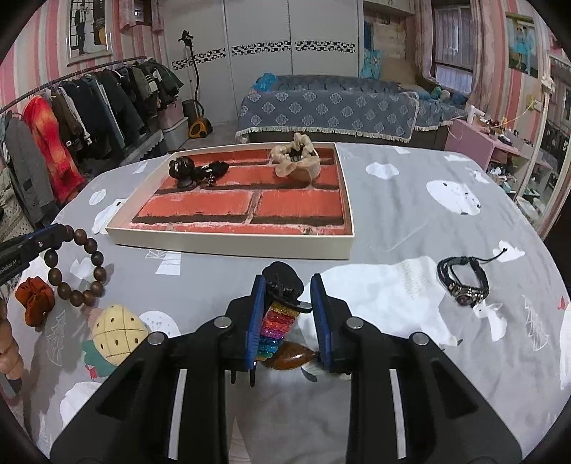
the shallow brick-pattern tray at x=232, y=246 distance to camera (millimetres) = 227
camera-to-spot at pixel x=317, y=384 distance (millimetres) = 134
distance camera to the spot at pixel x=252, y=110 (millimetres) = 1328
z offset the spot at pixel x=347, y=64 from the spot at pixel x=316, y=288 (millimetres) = 2478
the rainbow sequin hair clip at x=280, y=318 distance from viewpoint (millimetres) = 102
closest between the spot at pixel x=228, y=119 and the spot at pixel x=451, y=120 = spot at pixel x=451, y=120
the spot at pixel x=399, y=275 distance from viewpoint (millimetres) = 198
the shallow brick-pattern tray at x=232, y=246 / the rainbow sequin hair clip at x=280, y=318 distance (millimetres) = 138
